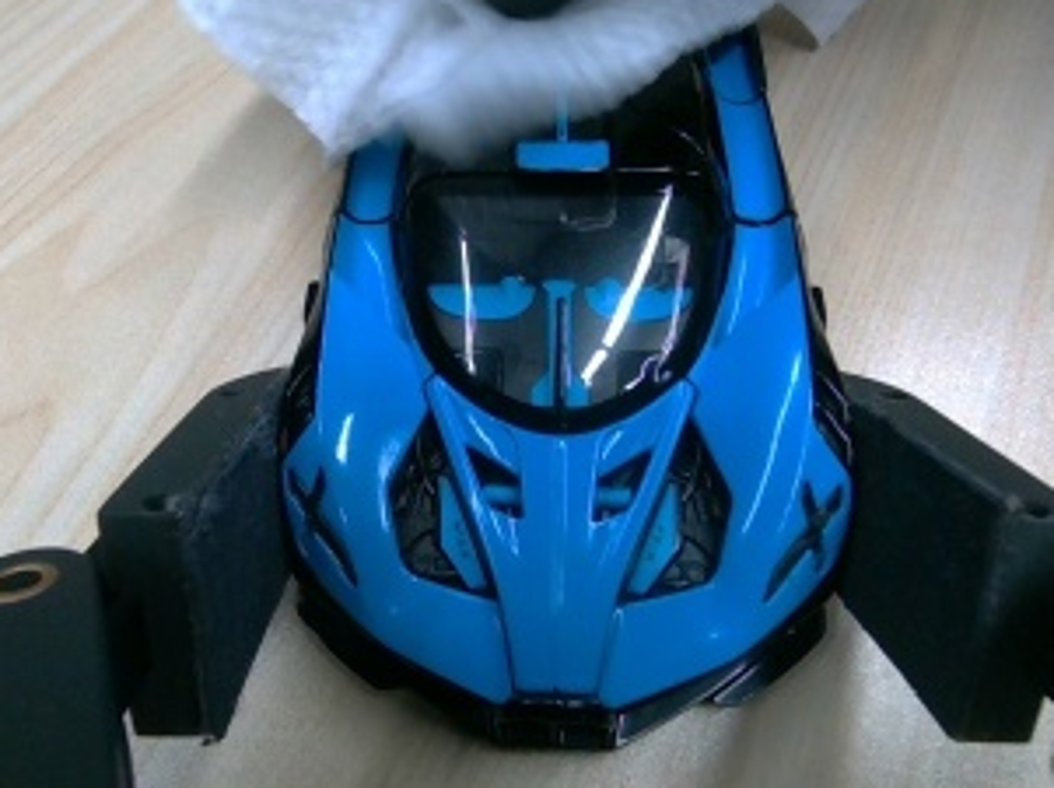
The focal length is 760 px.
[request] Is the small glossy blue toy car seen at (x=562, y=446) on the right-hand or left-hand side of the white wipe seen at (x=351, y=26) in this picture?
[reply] right
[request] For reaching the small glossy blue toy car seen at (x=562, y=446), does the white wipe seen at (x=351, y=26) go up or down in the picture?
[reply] down
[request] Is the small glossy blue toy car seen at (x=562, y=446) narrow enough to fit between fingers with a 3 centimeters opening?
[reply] no
